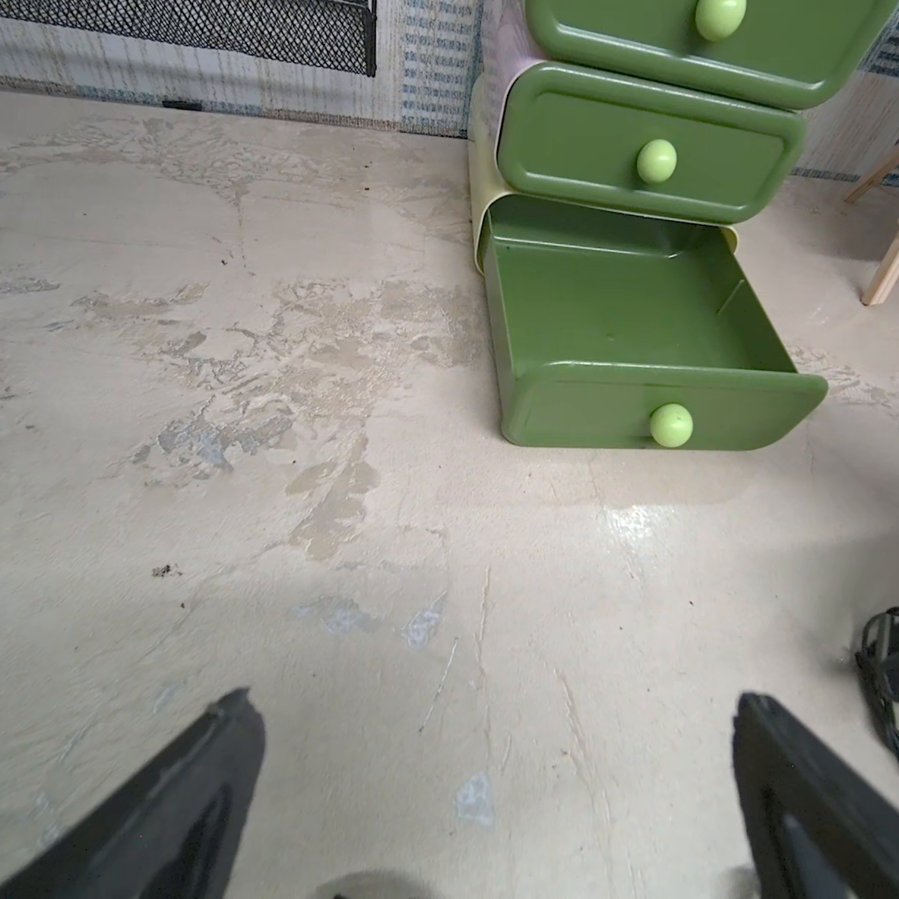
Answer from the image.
1. Where along the depth axis is the round light-green knob at (x=670, y=425), counting from the camera?
11.5 in.
2. For alignment with the round light-green knob at (x=670, y=425), would you move the gripper left or right?
Right.
